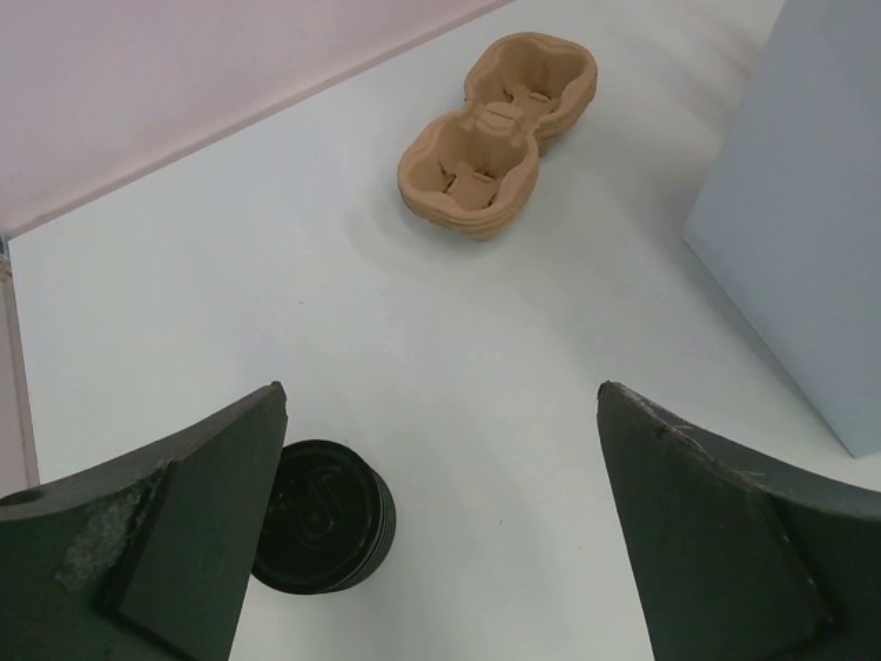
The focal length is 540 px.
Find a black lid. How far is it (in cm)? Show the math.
Pixel: (328, 523)
Endpoints: (312, 594), (348, 449)
Apparent size = √((348 - 312)² + (594 - 449)²) = 149 px
Physical size ≈ 8.3 cm
Depth = focal length × physical size / apparent size = 540 × 8.3 / 149 = 30.1 cm
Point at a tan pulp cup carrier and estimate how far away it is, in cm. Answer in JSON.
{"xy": [470, 171], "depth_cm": 48.2}
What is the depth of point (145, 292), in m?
0.501
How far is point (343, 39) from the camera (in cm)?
58.3
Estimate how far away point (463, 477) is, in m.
0.392
